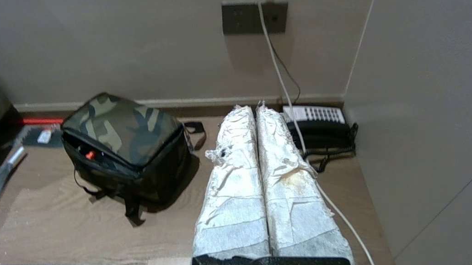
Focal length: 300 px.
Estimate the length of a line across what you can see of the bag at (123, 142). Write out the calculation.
Real span: about 36.3 cm
Edge pixels: (80, 106), (175, 187)
Span in pixels = sqrt((175 - 80)^2 + (187 - 106)^2) = 125 px
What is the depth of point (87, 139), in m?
0.781
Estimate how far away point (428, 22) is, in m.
0.548
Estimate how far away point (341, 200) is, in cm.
81.8
